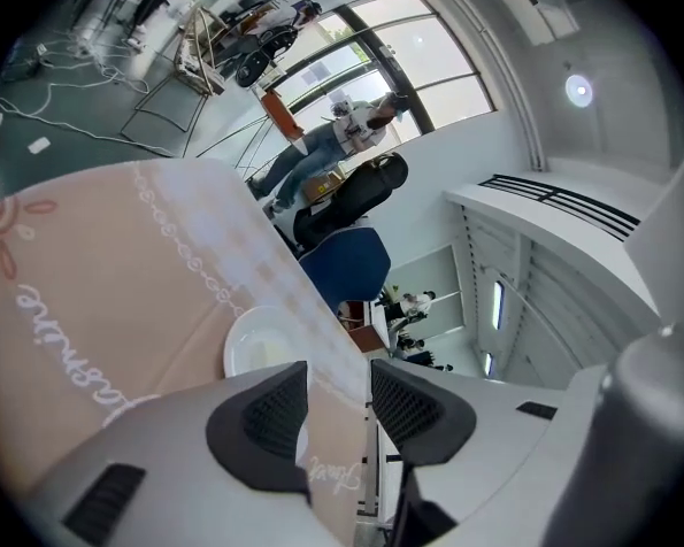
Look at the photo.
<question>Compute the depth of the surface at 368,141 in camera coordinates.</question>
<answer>118 cm</answer>
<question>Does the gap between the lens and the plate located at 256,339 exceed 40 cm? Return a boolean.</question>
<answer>False</answer>
